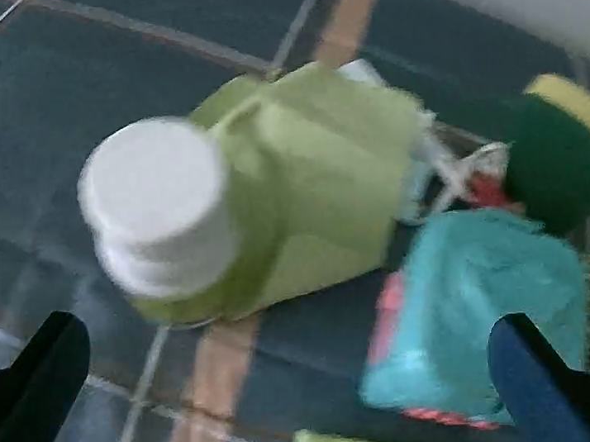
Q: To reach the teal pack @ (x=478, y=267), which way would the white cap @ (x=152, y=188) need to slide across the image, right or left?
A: right
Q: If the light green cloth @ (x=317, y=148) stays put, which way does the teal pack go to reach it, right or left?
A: left
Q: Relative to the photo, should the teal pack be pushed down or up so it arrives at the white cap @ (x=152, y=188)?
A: up
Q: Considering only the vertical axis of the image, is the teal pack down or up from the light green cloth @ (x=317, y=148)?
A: down
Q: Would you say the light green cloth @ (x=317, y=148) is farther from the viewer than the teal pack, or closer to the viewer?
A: farther
